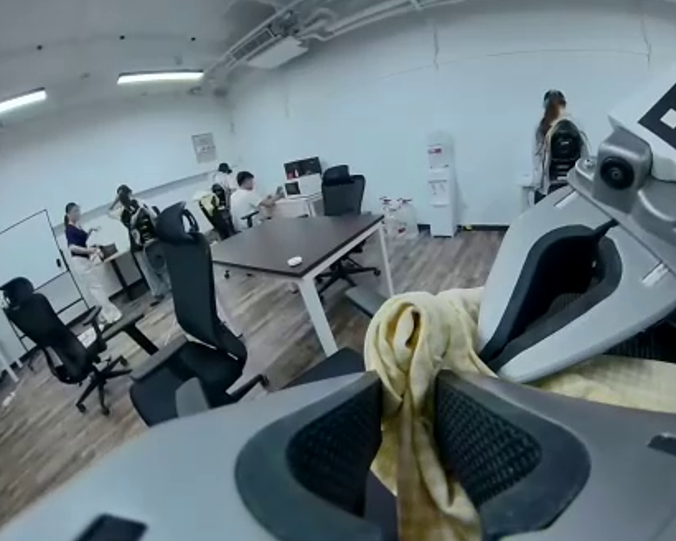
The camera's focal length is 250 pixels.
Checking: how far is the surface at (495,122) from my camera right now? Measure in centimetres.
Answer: roughly 231.5 centimetres
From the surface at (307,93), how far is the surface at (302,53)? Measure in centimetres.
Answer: roughly 68.9 centimetres
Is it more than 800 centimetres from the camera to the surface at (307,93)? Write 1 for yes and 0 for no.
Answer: 0
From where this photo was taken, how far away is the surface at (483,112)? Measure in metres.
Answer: roughly 2.350 metres
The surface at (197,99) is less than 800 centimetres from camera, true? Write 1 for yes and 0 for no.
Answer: 1
